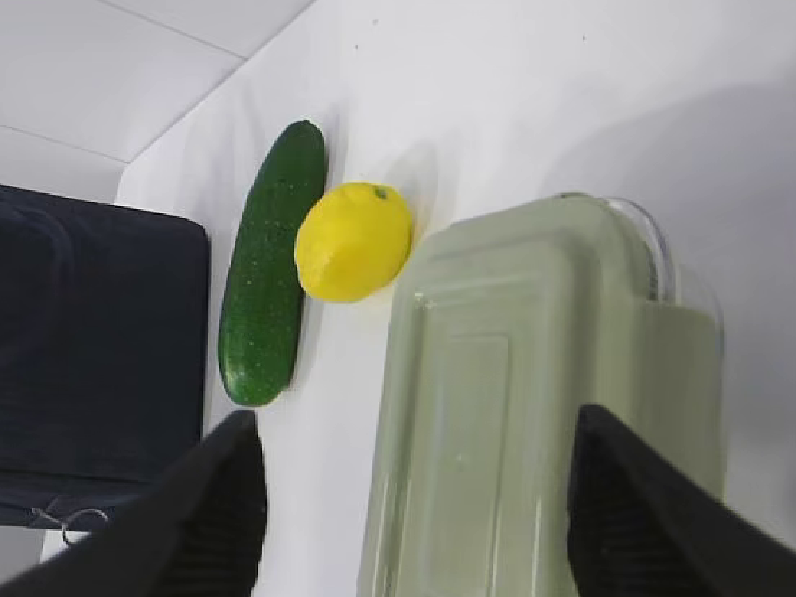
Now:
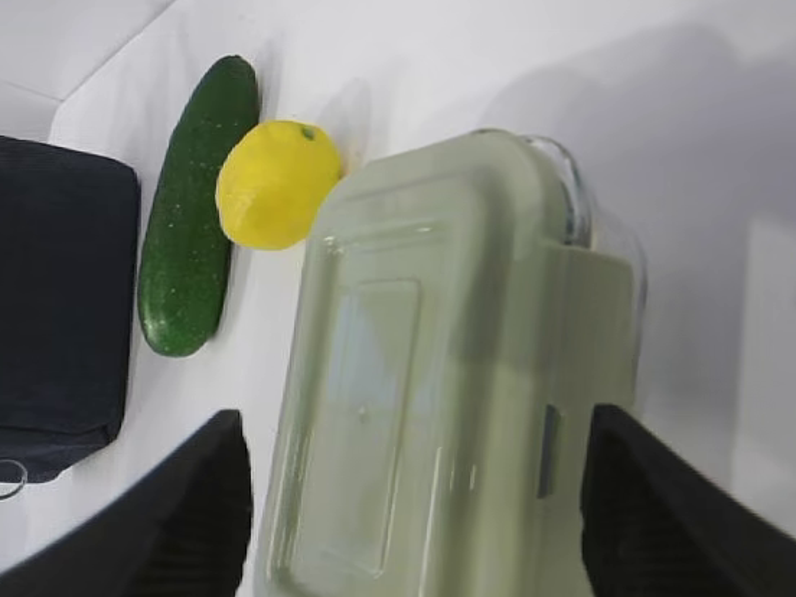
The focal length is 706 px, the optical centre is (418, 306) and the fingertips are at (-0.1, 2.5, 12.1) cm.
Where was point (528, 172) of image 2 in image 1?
[612, 234]
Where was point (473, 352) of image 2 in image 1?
[568, 402]
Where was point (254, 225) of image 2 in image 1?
[331, 281]
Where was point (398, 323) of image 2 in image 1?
[492, 376]
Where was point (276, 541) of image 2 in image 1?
[378, 585]
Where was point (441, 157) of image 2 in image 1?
[526, 220]
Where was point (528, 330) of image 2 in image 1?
[621, 384]
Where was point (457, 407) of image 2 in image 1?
[557, 456]
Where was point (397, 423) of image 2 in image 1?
[495, 470]
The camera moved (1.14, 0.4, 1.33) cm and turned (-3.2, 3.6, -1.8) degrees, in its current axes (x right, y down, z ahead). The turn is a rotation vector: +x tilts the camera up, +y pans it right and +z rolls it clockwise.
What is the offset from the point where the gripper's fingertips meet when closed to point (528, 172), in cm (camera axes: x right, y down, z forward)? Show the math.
In image 1: (612, 234)
Lens distortion: small
Corrected for the turn = (612, 234) rotated by (3.2, -3.6, 1.8) degrees = (569, 201)
Shift in x = 569 - 528 = 41 px
Pixels from centre = 569 - 418 = 151 px
Depth = (focal length * move right - pixels from centre * move ahead) / shift = (706 * 1.14 - 151 * 1.33) / 41 = (804.84 - 200.83) / 41 = 604.01 / 41 = 14.7 cm
Right of the camera = (x - centre x) * depth / focal length = (528 - 418) * 14.7 / 706 = 2.3 cm
Down from the camera = (y - centre y) * depth / focal length = (172 - 306) * 14.7 / 706 = -2.8 cm
From the fingertips = (right, down, depth) - fingertips = (2.3, -2.8, 14.7) - (-0.1, 2.5, 12.1) = (2.4, -5.3, 2.6) cm
Between the fingers? no
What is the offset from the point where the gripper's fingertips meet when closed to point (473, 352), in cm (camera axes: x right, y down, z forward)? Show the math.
In image 1: (568, 402)
Lens distortion: small
Corrected for the turn = (568, 402) rotated by (3.2, -3.6, 1.8) degrees = (519, 365)
Shift in x = 519 - 473 = 46 px
Pixels from centre = 519 - 418 = 101 px
Depth = (focal length * move right - pixels from centre * move ahead) / shift = (706 * 1.14 - 101 * 1.33) / 46 = (804.84 - 134.33) / 46 = 670.51 / 46 = 14.6 cm
Right of the camera = (x - centre x) * depth / focal length = (473 - 418) * 14.6 / 706 = 1.1 cm
Down from the camera = (y - centre y) * depth / focal length = (352 - 306) * 14.6 / 706 = 1.0 cm
From the fingertips = (right, down, depth) - fingertips = (1.1, 1.0, 14.6) - (-0.1, 2.5, 12.1) = (1.2, -1.5, 2.5) cm
Between the fingers? no
